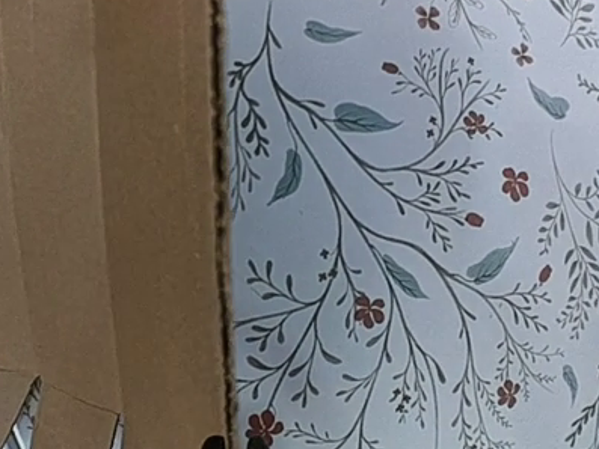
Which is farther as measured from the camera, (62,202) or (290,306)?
(290,306)

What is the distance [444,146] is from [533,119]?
5.4cm

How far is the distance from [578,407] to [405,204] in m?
0.15

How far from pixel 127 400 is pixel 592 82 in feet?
0.92

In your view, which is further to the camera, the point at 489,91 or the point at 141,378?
the point at 489,91

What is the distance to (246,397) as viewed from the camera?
230 millimetres

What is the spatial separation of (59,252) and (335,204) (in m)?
0.12

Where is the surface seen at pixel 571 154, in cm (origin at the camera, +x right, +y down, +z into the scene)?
(14.5, -3.4, 24.6)

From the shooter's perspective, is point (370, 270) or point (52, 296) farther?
point (370, 270)

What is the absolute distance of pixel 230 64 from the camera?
23.3cm

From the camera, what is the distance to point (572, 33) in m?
0.25

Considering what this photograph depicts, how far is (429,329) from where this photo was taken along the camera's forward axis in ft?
0.78

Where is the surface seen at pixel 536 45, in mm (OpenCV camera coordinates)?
(130, -92, 246)

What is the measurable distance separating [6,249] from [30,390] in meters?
0.07

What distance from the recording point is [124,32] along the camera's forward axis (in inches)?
5.30

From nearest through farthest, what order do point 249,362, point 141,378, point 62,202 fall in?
point 141,378 → point 62,202 → point 249,362

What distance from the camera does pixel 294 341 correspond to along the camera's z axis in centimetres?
23.2

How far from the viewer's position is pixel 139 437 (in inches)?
6.90

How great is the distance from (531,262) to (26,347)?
244 millimetres

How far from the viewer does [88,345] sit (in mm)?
195

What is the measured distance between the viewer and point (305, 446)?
0.758 feet

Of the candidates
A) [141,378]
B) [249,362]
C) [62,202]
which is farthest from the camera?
[249,362]

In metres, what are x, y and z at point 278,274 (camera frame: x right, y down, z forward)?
(-0.009, 0.023, 0.232)
